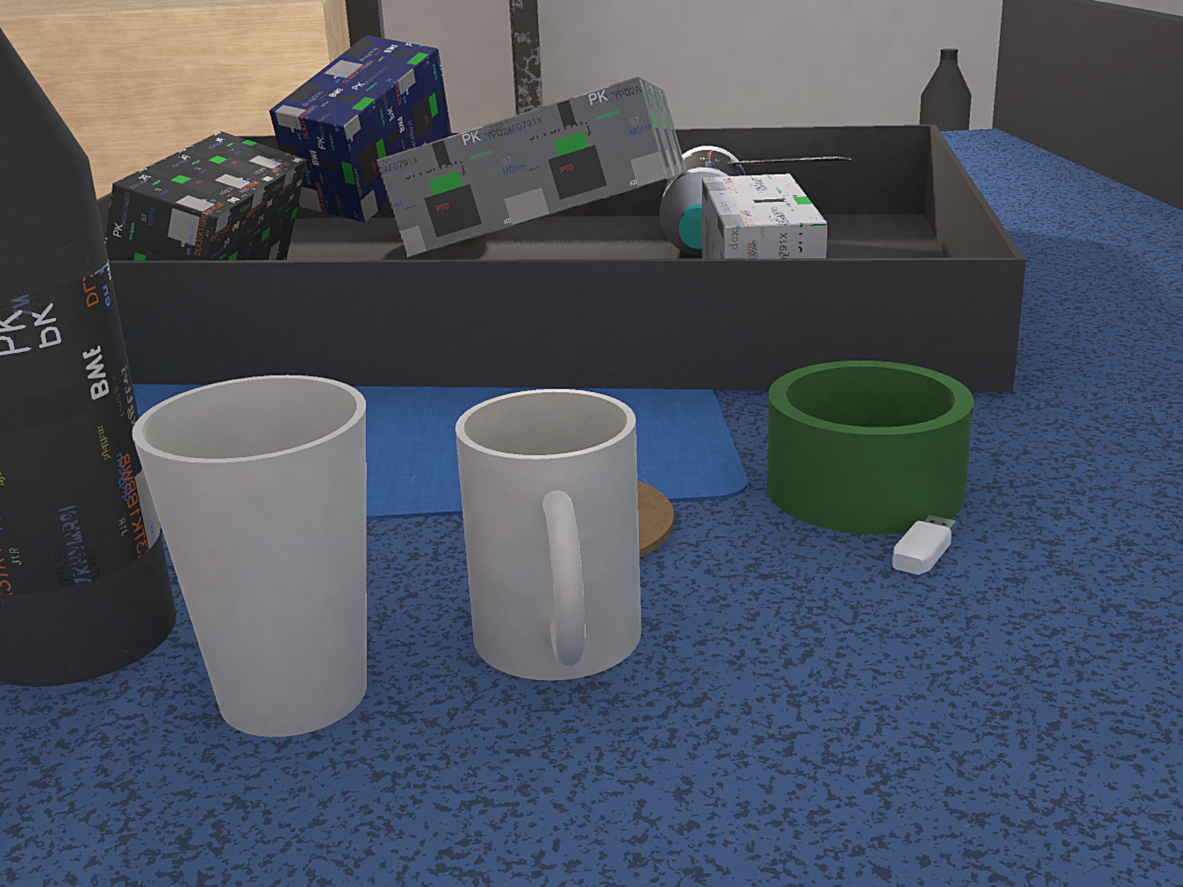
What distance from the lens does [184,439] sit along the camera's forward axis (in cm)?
45.4

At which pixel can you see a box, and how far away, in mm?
(531, 165), 762 mm

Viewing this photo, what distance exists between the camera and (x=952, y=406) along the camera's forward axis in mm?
595

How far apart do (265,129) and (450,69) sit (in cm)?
175.5

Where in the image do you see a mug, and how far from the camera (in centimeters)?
[520,539], 45.6 centimeters

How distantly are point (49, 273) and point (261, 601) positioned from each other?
0.436 ft

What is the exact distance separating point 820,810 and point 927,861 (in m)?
0.037

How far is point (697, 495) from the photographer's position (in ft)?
2.005

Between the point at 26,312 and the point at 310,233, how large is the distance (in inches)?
26.40

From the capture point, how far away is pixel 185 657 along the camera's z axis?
502 mm

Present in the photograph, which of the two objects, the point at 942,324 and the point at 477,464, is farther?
the point at 942,324

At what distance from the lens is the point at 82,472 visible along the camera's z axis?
1.523ft

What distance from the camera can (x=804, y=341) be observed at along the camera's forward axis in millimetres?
717

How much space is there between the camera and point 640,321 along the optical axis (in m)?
0.724

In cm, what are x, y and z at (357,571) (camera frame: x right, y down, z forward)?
(-8.1, 4.4, 44.6)

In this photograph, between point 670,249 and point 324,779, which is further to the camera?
point 670,249

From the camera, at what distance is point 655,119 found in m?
0.788

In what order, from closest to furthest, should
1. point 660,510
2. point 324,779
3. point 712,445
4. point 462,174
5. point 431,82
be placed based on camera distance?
point 324,779 → point 660,510 → point 712,445 → point 462,174 → point 431,82

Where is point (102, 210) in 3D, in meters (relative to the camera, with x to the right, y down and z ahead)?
(-0.342, -0.163, 0.906)
